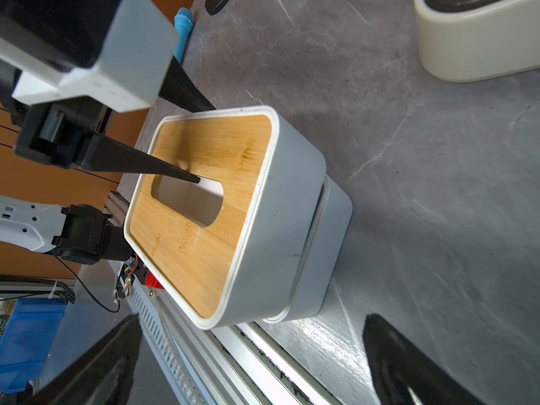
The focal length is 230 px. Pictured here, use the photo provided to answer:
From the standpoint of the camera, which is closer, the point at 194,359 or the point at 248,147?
the point at 248,147

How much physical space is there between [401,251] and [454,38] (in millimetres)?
149

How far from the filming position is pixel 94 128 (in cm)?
12.3

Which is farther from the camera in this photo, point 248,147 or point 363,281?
point 363,281

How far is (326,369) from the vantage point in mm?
208

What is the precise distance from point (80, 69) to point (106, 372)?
0.089 metres

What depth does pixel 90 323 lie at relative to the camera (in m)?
0.510

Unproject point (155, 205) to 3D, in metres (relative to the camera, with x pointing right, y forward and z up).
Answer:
(-0.105, 0.201, -0.003)

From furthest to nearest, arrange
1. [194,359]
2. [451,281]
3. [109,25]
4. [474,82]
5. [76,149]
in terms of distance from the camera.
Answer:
[194,359] → [474,82] → [451,281] → [76,149] → [109,25]

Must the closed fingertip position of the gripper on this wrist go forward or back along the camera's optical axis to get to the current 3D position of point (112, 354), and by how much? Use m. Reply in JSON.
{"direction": "back", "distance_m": 0.024}

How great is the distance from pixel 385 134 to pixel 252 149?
0.526ft

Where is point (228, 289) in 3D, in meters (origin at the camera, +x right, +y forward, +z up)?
(-0.023, 0.121, -0.043)

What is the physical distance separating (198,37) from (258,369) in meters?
0.682

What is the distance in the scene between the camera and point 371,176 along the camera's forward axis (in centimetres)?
22.8

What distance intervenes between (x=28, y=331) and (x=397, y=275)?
2.951ft

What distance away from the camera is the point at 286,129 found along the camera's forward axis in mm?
130

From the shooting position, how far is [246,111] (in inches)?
5.69

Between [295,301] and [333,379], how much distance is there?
0.078m

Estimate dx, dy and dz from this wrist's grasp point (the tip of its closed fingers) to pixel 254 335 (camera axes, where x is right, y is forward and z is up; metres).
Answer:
(-0.011, 0.161, -0.090)

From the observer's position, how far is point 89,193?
0.643m

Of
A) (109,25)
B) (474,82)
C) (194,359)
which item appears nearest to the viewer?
(109,25)

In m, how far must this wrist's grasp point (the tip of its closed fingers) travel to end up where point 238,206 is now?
0.060

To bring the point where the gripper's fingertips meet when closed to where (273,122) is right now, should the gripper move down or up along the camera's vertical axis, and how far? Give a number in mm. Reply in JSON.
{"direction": "up", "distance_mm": 91}

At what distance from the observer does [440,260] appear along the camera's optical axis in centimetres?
18.3

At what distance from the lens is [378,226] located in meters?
0.213

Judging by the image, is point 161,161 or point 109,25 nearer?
point 109,25

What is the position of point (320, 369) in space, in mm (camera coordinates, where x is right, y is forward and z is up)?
(44, 210, -139)
